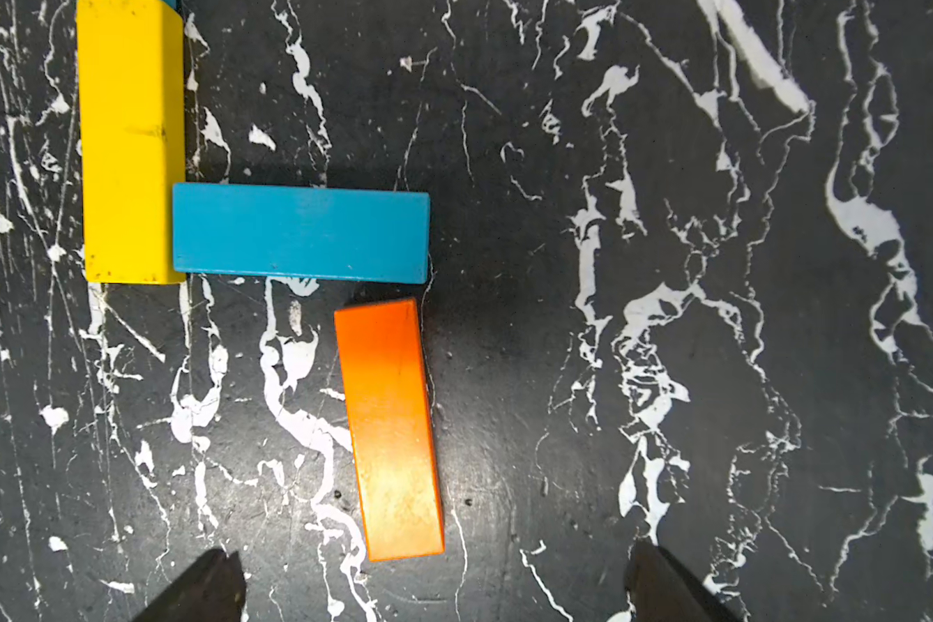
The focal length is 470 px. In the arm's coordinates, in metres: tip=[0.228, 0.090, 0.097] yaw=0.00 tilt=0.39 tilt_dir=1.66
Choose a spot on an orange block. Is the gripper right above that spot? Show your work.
Orange block: at (389, 430)
Where the gripper would land: (448, 424)
Error right in the picture ≈ -0.021 m
Error up in the picture ≈ 0.002 m
Picture right, in the arm's axes = (cos(yaw), sin(yaw)) = (cos(0.00), sin(0.00)) = (1.000, 0.000)
Picture up, in the arm's axes = (-sin(yaw), cos(yaw)) = (0.000, 1.000)
Move = error right · picture right + error up · picture up = -0.021 · (1.000, 0.000) + 0.002 · (0.000, 1.000) = (-0.021, 0.002) m
New position = tip + move = (0.228, 0.090) + (-0.021, 0.002) = (0.207, 0.092) m
Distance to move = √((-0.021)² + 0.002²) = 0.021 m
Lined up (within 0.02 m)? 0.021 ≥ 0.02, so no
